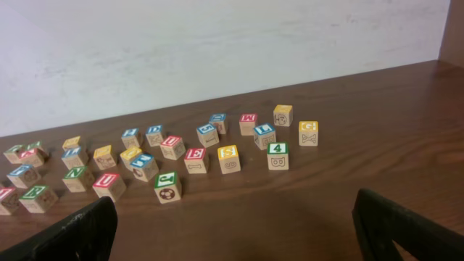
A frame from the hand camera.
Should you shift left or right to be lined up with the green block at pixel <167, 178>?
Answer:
Left!
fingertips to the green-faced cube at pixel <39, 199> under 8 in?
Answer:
No.
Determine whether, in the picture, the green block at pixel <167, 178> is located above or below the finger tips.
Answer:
In the picture, the green block at pixel <167, 178> is above the finger tips.
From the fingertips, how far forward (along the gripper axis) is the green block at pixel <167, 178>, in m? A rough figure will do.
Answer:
Around 0.20 m forward.
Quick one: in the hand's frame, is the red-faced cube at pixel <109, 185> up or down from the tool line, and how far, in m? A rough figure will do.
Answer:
Shift 0.15 m down.
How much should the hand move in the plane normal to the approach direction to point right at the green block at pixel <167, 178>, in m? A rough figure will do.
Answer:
Go 0.09 m left and 0.13 m down.
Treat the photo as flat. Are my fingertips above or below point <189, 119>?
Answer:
In the photo, the fingertips are below point <189, 119>.
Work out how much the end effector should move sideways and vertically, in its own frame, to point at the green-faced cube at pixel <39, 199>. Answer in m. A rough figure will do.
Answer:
Go 0.29 m left and 0.17 m down.
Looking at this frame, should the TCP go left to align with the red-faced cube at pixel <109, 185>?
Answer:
Yes.
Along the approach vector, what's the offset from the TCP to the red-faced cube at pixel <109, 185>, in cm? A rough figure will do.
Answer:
20 cm more.
